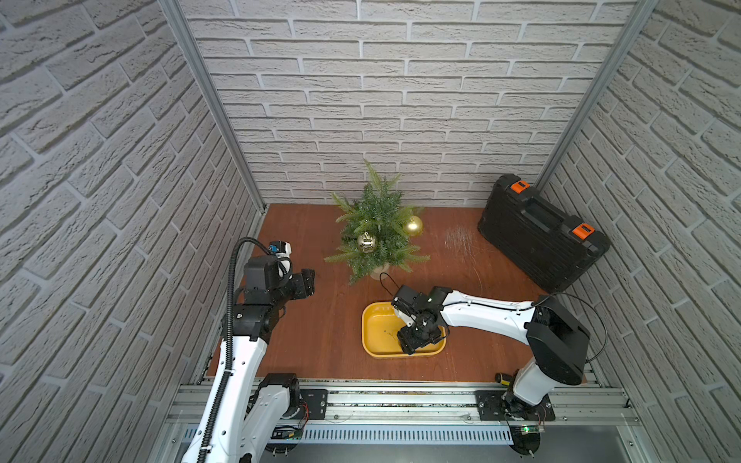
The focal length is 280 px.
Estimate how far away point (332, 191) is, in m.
1.21
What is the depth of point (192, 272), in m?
0.82
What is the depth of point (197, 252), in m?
0.84
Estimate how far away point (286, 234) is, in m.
1.14
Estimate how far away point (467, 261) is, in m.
1.05
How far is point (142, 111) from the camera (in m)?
0.63
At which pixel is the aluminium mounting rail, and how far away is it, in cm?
(618, 404), 78.7 cm
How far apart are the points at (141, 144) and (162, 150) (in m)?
0.06
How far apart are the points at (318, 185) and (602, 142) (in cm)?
100.1
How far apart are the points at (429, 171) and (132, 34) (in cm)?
92.6
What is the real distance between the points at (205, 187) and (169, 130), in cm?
19.9
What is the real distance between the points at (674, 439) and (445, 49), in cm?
112.6
